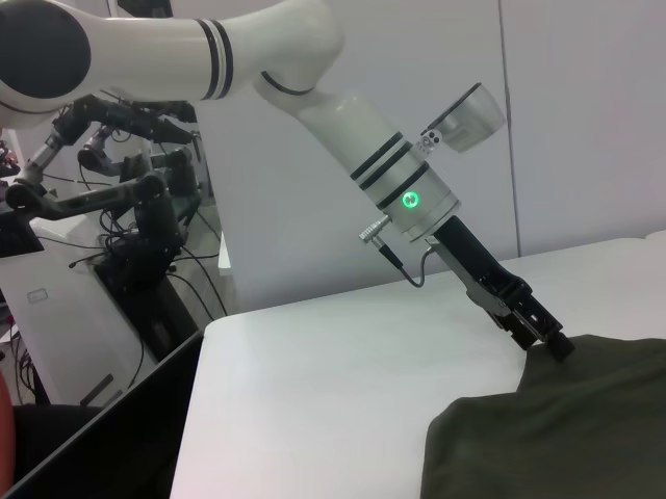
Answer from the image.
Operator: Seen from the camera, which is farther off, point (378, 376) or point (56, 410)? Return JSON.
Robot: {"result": "point (56, 410)"}
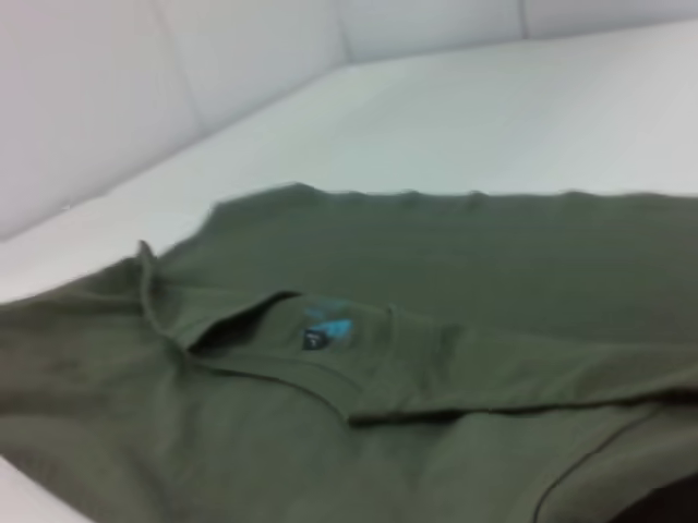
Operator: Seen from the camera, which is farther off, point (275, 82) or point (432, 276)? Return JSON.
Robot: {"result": "point (275, 82)"}
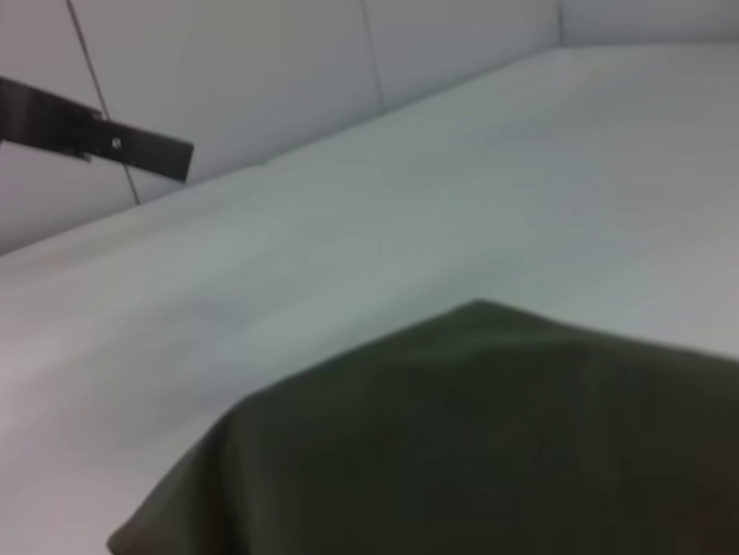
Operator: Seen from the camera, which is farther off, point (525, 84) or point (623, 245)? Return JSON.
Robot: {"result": "point (525, 84)"}
